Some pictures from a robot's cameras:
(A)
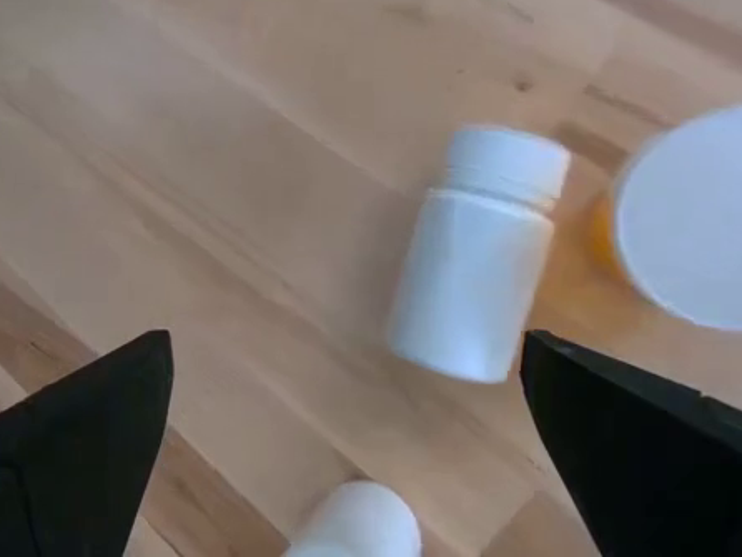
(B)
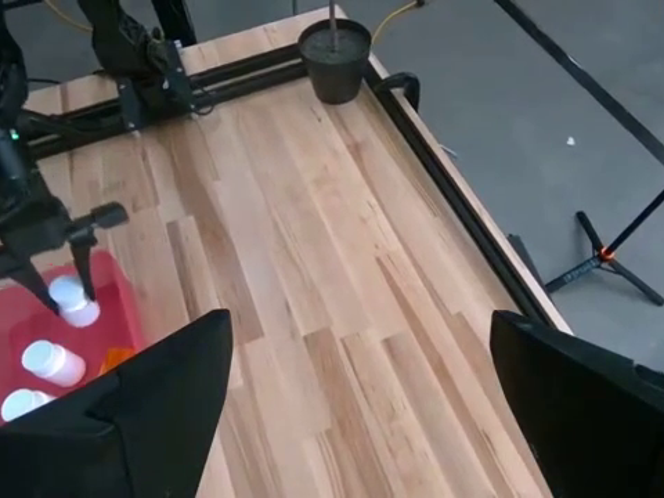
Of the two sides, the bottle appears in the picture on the left.
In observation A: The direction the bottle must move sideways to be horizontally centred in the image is left.
